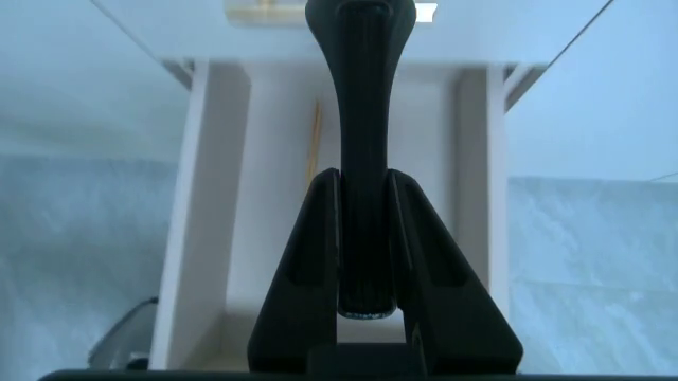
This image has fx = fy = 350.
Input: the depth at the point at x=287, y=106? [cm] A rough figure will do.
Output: 52 centimetres
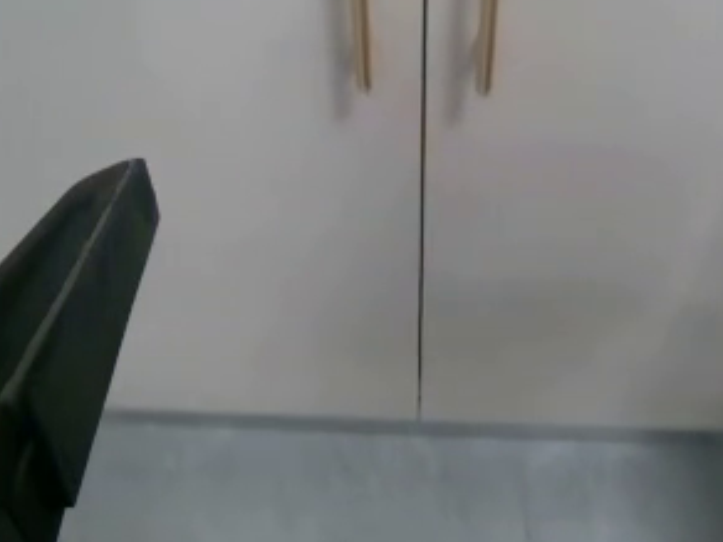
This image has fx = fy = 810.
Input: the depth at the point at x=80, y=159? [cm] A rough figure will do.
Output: 62 centimetres
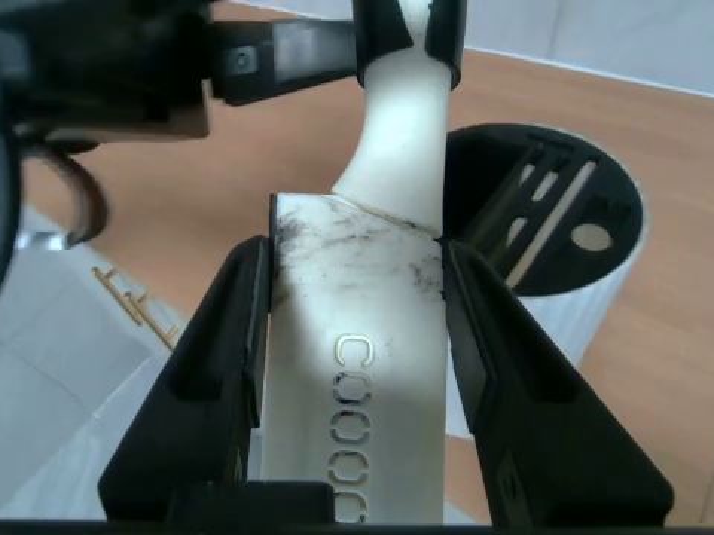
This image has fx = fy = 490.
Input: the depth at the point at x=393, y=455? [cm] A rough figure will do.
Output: 11 centimetres
